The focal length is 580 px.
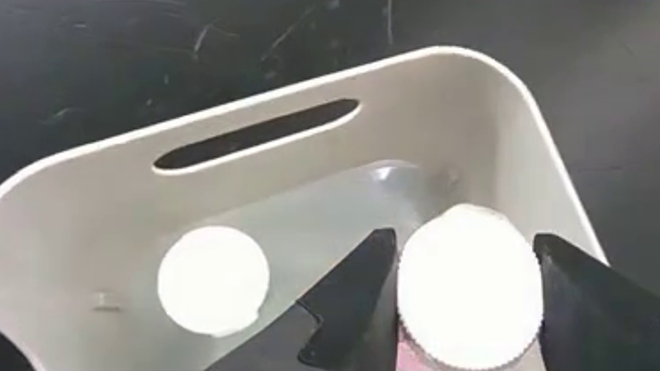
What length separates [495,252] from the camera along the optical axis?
0.10 m

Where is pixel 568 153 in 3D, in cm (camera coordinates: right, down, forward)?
(9.9, -1.3, 22.8)

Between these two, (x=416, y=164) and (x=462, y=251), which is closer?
(x=462, y=251)

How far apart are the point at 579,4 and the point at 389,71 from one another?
0.14m

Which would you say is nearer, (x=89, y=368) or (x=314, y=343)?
(x=314, y=343)

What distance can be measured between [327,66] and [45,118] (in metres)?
0.10

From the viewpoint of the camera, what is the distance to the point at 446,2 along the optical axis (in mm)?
239

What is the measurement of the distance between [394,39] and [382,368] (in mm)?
173

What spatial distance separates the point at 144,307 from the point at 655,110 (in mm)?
219

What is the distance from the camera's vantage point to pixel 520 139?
0.500 ft

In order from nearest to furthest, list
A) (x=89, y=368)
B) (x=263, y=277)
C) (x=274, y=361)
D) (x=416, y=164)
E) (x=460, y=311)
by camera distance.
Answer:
(x=274, y=361) → (x=460, y=311) → (x=263, y=277) → (x=89, y=368) → (x=416, y=164)

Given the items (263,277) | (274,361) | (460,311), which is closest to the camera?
(274,361)

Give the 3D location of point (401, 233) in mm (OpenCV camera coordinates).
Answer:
(28, 18, 217)

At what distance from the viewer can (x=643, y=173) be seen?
227 mm

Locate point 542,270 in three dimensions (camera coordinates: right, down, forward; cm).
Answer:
(3.6, 1.4, 9.4)

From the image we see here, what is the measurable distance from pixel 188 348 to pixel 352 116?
0.324 ft

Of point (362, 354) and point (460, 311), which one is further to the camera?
point (460, 311)

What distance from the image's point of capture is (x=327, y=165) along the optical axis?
8.13 inches

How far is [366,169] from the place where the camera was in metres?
0.22

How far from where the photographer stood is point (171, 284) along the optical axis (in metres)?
0.15

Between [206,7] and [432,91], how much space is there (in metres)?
0.11

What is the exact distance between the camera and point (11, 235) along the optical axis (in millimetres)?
141

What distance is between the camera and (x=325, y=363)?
6.2 cm
